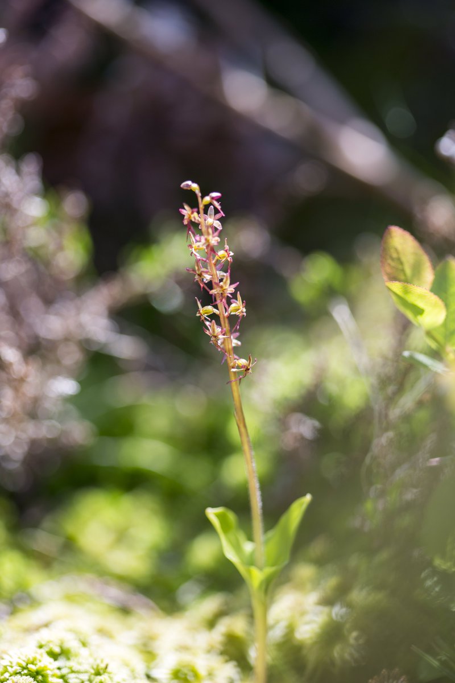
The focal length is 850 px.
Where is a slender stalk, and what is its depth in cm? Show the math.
Location: (240, 410)
Edges: (199, 195), (260, 567)
Span in the image = sqrt((260 - 199)^2 + (567 - 195)^2) = 377 px
Actual span ≈ 8.6 cm
Depth = focal length * actual span / span in the image = 850 * 8.6 / 377 = 19.4 cm
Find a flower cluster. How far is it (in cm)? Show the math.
Location: (215, 279)
Edges: (192, 181), (237, 379)
Span in the image = sqrt((237 - 192)^2 + (379 - 181)^2) = 203 px
Actual span ≈ 4.4 cm
Depth = focal length * actual span / span in the image = 850 * 4.4 / 203 = 18.4 cm
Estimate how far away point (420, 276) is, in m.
0.206
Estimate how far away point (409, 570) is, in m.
0.212
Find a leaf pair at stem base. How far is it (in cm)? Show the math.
Location: (246, 547)
Edges: (224, 555), (297, 530)
Span in the image = sqrt((297 - 224)^2 + (555 - 530)^2) = 77 px
Actual span ≈ 1.8 cm
Depth = focal length * actual span / span in the image = 850 * 1.8 / 77 = 19.9 cm
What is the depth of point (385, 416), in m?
0.232
